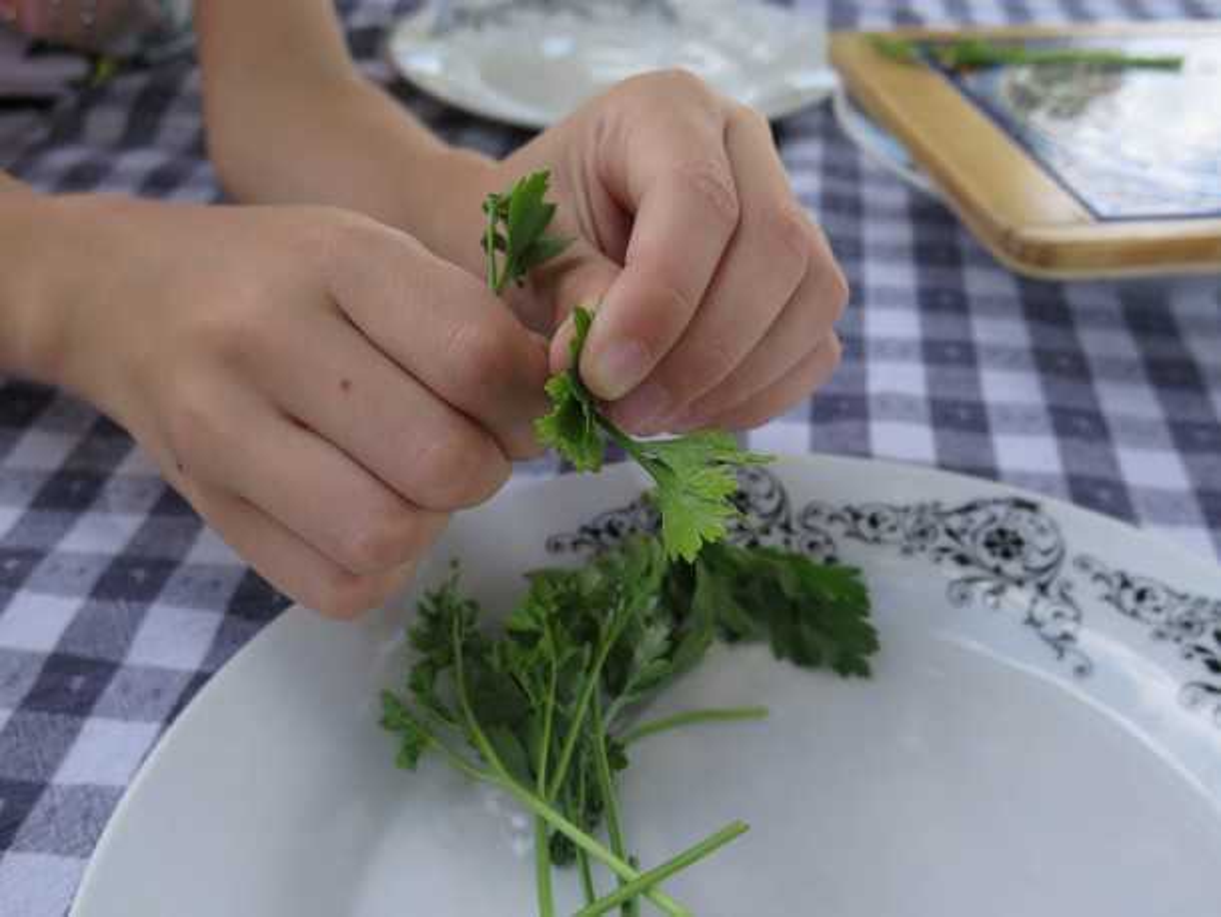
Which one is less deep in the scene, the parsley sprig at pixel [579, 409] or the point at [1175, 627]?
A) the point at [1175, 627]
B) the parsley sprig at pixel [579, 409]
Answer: B) the parsley sprig at pixel [579, 409]
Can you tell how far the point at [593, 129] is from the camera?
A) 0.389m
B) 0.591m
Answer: A) 0.389m
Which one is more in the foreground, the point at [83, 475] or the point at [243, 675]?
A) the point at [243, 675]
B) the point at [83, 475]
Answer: A) the point at [243, 675]
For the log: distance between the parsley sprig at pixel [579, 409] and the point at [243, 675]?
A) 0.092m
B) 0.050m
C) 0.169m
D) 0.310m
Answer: A) 0.092m
